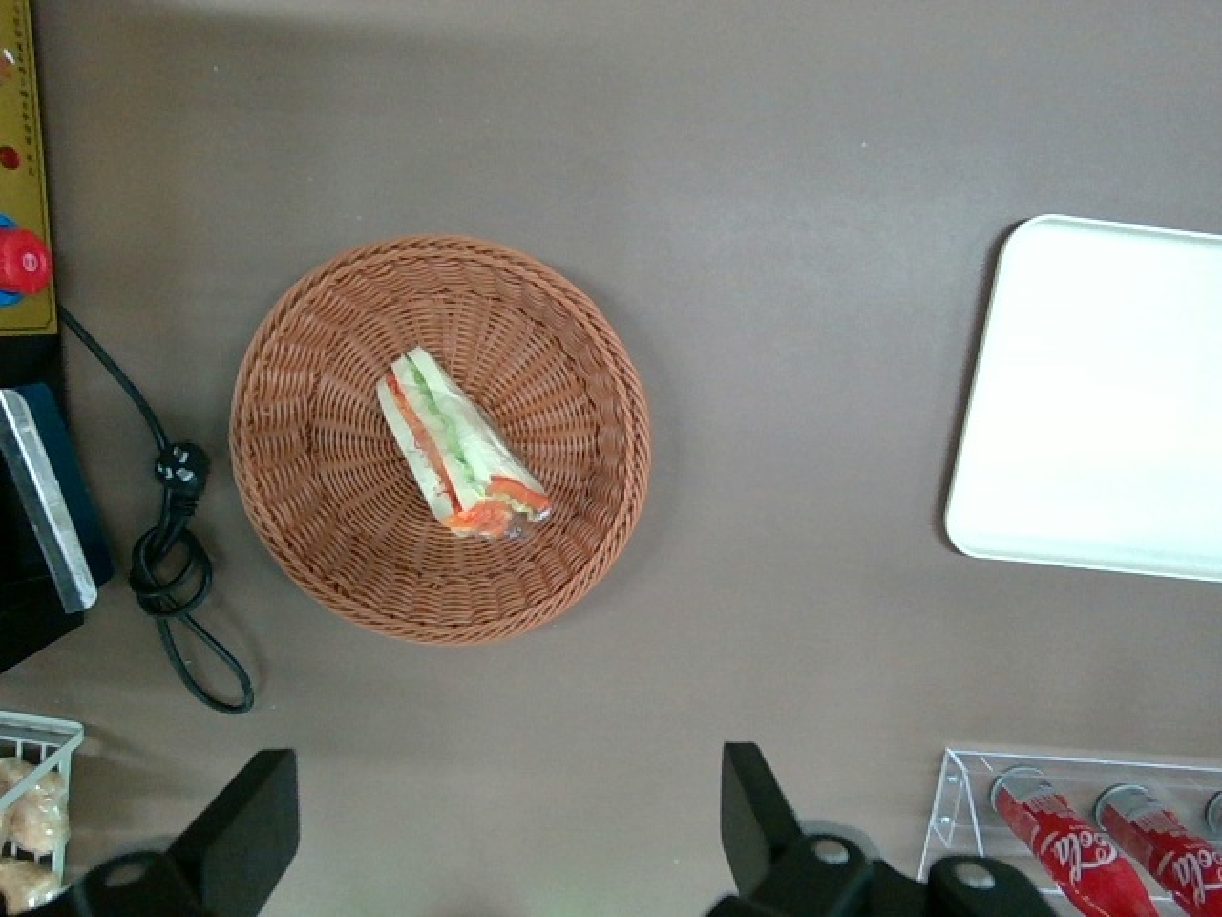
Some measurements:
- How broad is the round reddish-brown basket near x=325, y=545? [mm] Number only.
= 295
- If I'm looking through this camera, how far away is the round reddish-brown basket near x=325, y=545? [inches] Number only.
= 21.8
